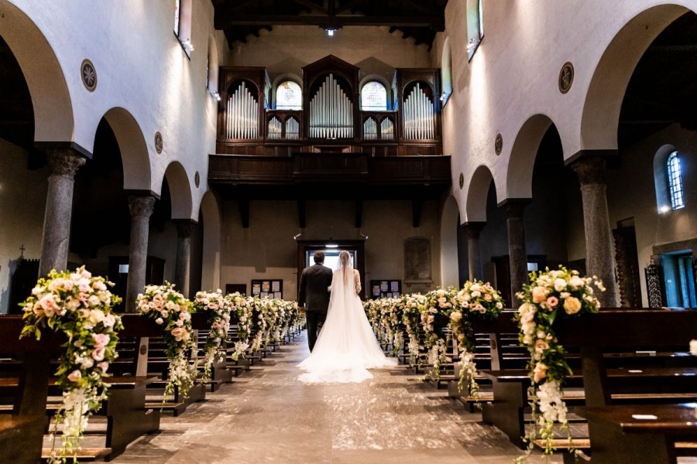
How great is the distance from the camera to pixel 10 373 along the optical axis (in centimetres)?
444

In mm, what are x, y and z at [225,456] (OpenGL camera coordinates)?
(-871, -1596, -3436)

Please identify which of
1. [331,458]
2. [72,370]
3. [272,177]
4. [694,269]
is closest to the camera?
[72,370]

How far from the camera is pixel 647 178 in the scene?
1445 cm

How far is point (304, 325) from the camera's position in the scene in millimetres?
20453

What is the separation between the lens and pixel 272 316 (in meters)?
9.98

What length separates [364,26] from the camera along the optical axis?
20.4m

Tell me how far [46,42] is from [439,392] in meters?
7.33

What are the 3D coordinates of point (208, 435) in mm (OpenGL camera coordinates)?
(-1160, -1688, -4020)

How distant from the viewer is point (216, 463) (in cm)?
329

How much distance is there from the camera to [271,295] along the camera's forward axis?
61.9 feet

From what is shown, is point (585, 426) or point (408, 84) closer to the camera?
point (585, 426)

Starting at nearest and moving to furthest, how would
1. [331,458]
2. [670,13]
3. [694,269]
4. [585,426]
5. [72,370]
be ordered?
[72,370], [331,458], [585,426], [670,13], [694,269]

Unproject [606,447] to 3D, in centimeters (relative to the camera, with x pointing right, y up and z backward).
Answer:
(134, -112, -252)

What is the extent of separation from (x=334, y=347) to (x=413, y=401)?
302 centimetres

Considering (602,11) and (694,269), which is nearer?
(602,11)

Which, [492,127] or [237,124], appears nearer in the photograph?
[492,127]

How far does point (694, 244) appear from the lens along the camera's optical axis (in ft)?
40.4

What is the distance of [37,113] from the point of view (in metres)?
7.77

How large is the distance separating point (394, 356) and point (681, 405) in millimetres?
7430

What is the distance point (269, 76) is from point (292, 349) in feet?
40.3

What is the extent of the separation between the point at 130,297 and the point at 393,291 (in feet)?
35.0

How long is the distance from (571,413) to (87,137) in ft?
27.3
